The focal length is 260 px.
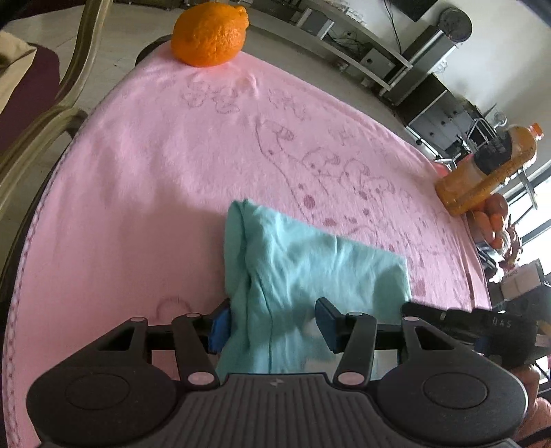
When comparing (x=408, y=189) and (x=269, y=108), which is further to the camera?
(x=408, y=189)

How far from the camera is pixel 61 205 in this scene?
12.7cm

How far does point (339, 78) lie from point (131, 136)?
2058mm

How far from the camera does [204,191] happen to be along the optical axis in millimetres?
191

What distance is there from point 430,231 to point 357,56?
6.989 ft

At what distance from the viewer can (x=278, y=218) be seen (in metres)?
0.179

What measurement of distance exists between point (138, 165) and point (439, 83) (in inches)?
96.07

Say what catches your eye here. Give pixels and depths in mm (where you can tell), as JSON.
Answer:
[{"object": "maroon chair", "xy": [41, 114]}, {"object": "large orange fruit", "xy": [210, 33], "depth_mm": 216}, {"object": "orange drink bottle", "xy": [488, 169], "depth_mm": 361}, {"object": "pink blanket", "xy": [155, 172], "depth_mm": 176}, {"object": "folded light-blue garment", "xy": [310, 269], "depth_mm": 179}]

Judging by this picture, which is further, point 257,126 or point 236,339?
point 257,126

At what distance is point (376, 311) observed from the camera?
0.207 m

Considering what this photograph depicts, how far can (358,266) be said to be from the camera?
0.212 meters

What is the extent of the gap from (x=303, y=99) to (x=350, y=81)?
1953 mm

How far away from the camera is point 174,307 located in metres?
0.143

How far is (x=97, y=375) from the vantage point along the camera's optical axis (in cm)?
5.1

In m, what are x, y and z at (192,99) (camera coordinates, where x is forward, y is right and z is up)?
(0.233, -0.091, 0.153)

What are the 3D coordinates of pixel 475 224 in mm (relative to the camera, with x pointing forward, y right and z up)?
(451, 448, 42)

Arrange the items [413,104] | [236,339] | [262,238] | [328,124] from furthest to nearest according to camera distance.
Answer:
[413,104] > [328,124] > [262,238] > [236,339]

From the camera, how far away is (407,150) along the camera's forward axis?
1.570 feet
